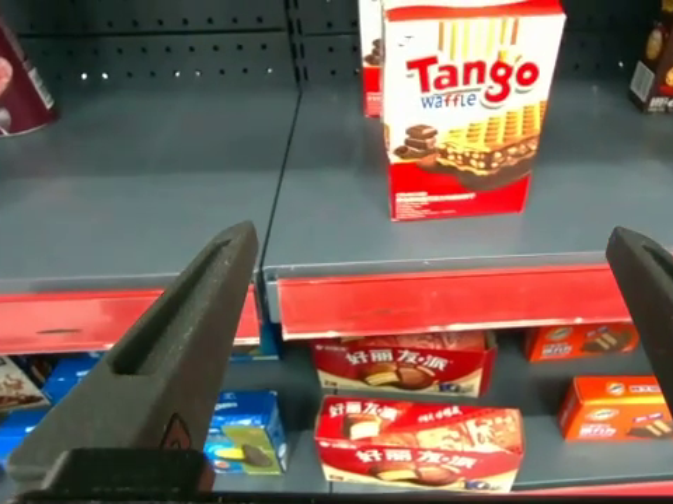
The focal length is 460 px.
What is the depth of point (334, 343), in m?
0.593
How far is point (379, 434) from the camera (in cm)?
49.6
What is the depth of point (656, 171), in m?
0.361
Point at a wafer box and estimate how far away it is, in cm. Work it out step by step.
Location: (468, 104)
Edge pixels: (382, 110), (546, 110)
Span in the image = 546 - 382 = 164 px
True span ≈ 10.0 cm
Distance = focal length · true span / span in the image = 460 · 10.0 / 164 = 28.0 cm
